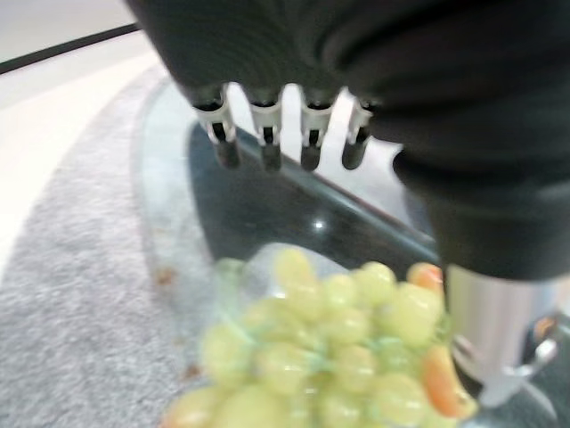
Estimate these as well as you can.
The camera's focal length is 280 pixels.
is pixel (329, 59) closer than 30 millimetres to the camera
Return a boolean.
false
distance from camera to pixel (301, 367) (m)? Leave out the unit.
0.109
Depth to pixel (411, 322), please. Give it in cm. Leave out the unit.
13.8
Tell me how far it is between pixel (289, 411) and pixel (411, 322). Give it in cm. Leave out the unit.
7.3
